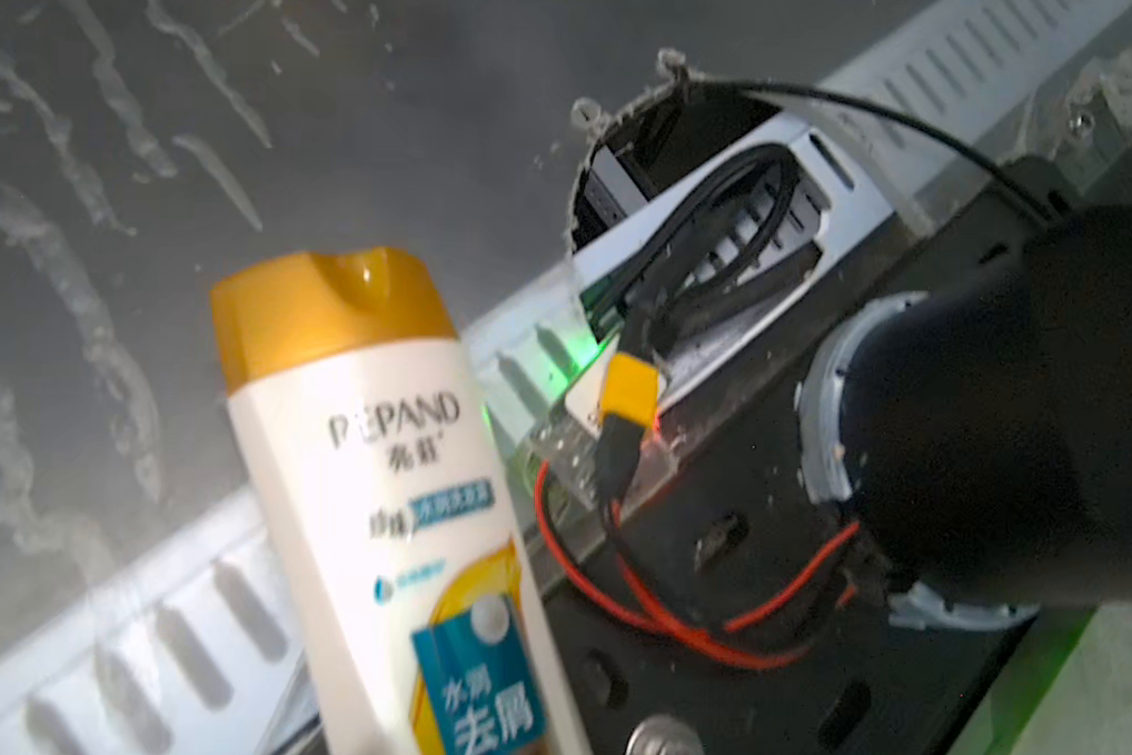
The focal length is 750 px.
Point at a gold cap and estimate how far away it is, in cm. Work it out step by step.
Location: (310, 307)
Edge pixels: (314, 253), (339, 354)
Size in the image = sqrt((339 - 314)**2 + (354 - 253)**2) = 104 px
Real size ~ 1.7 cm
Depth = focal length * real size / size in the image = 750 * 1.7 / 104 = 12.3 cm
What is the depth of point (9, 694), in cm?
12.4
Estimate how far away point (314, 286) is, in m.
0.117
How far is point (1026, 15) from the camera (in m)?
0.252
